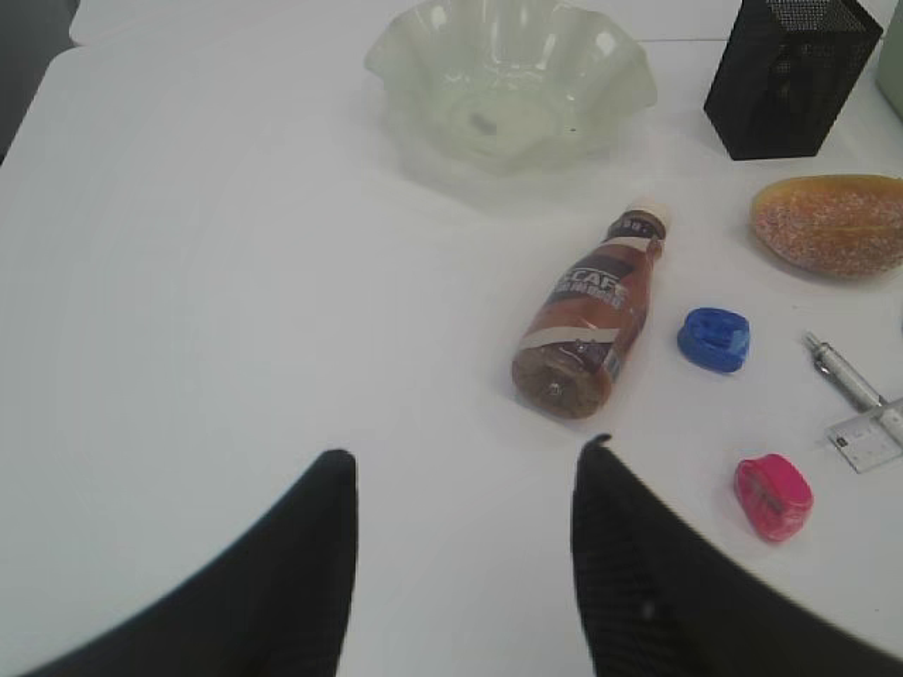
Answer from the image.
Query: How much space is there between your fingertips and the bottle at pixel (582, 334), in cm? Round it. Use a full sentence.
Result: From the fingertips, the distance to the bottle at pixel (582, 334) comes to 26 cm.
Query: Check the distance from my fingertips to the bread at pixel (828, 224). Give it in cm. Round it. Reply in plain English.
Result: Straight-line range from the fingertips to the bread at pixel (828, 224): 41 cm.
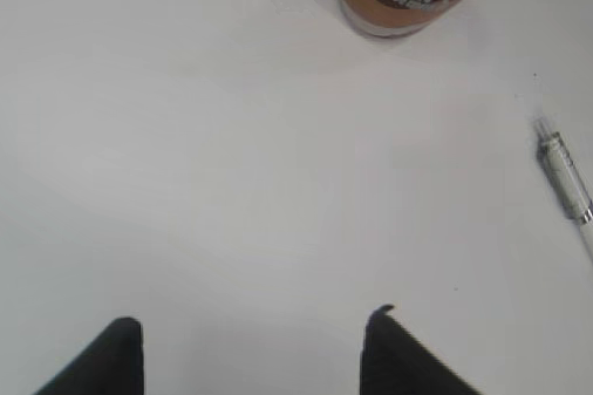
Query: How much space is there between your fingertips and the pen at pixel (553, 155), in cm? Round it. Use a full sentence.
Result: From the fingertips, the distance to the pen at pixel (553, 155) comes to 27 cm.
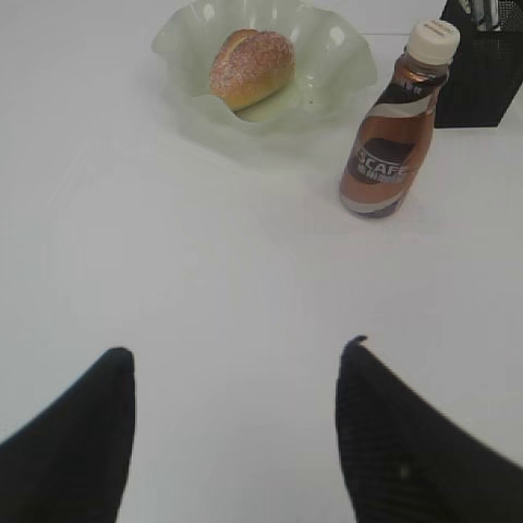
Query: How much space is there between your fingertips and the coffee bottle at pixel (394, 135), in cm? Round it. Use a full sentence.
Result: From the fingertips, the distance to the coffee bottle at pixel (394, 135) comes to 33 cm.
